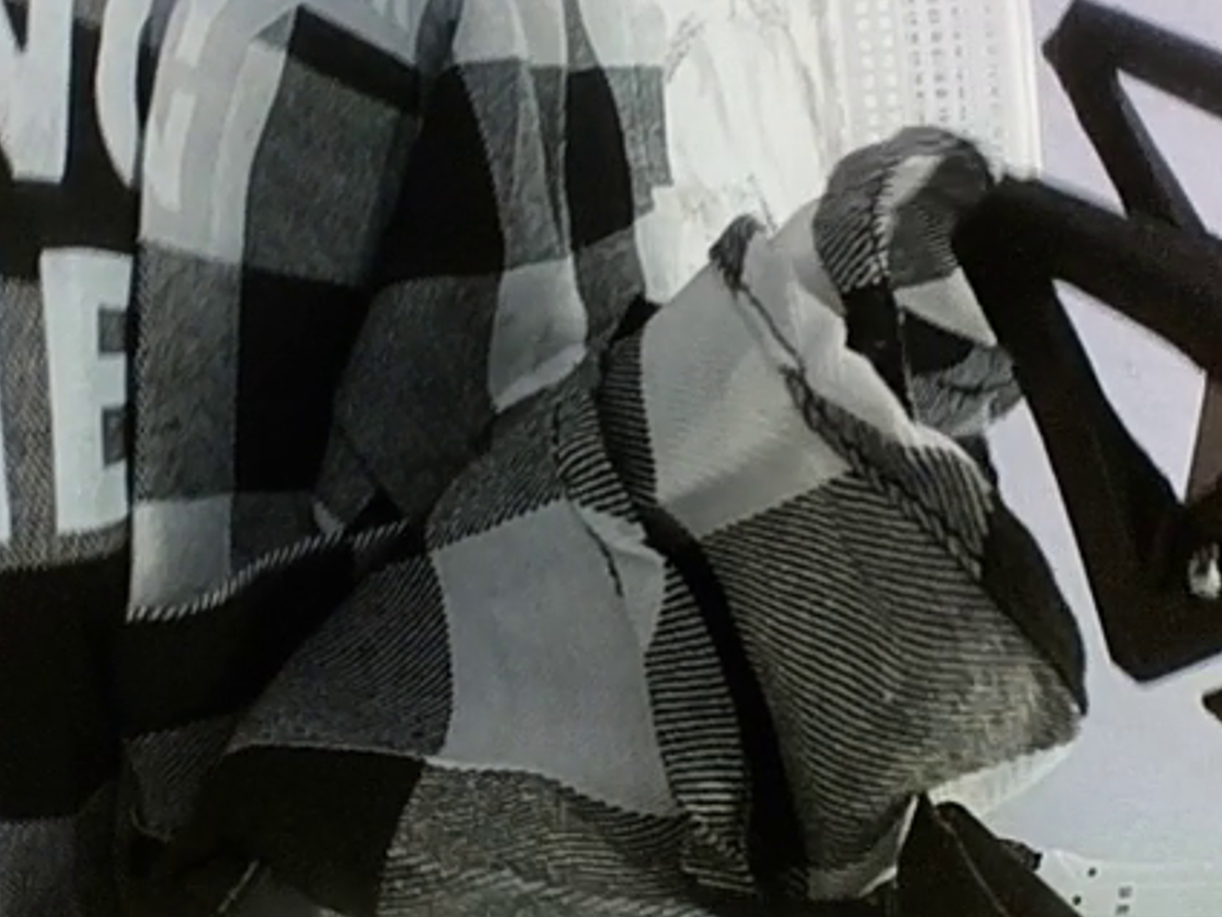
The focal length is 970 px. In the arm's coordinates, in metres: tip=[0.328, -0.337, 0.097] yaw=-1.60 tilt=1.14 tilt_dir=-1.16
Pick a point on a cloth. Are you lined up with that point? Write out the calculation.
Cloth: at (341, 471)
Where the gripper would land if lowered vertically: (183, 727)
Offset right in the image ≈ 0.039 m
Offset up in the image ≈ 0.033 m
Image right, in the arm's axes = (cos(yaw), sin(yaw)) = (cos(-1.60), sin(-1.60)) = (-0.029, -1.000)
Image up, in the arm's axes = (-sin(yaw), cos(yaw)) = (1.000, -0.029)
Move = offset right × image right + offset up × image up = 0.039 × (-0.029, -1.000) + 0.033 × (1.000, -0.029) = (0.032, -0.040) m
Target = tip + move = (0.328, -0.337) + (0.032, -0.040) = (0.360, -0.377) m
Length of the move = √(0.032² + (-0.040)²) = 0.051 m
Lined up (within 0.02 m)? 0.051 ≥ 0.02, so no
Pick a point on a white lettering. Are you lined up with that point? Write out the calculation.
White lettering: at (85, 281)
Where the gripper would land if lowered vertically: (183, 727)
Offset right in the image ≈ -0.010 m
Offset up in the image ≈ 0.064 m
Image right, in the arm's axes = (cos(yaw), sin(yaw)) = (cos(-1.60), sin(-1.60)) = (-0.029, -1.000)
Image up, in the arm's axes = (-sin(yaw), cos(yaw)) = (1.000, -0.029)
Move = offset right × image right + offset up × image up = -0.010 × (-0.029, -1.000) + 0.064 × (1.000, -0.029) = (0.064, 0.008) m
Target = tip + move = (0.328, -0.337) + (0.064, 0.008) = (0.392, -0.329) m
Length of the move = √(0.064² + 0.008²) = 0.064 m
Lined up (within 0.02 m)? 0.064 ≥ 0.02, so no
